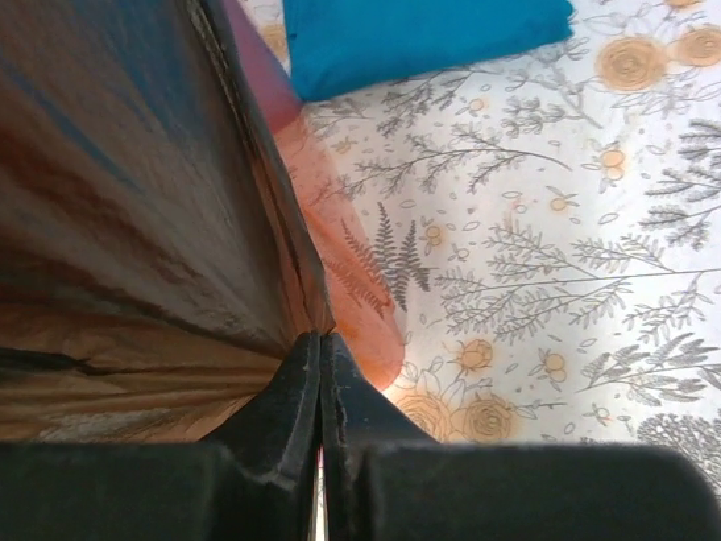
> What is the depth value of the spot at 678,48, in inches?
14.5 in
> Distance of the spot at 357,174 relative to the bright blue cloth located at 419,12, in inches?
4.7 in
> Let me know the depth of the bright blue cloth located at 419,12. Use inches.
15.7 in
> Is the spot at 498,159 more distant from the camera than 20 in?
no
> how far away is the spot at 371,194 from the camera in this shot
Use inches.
15.6 in
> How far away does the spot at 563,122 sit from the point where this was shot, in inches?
14.7 in
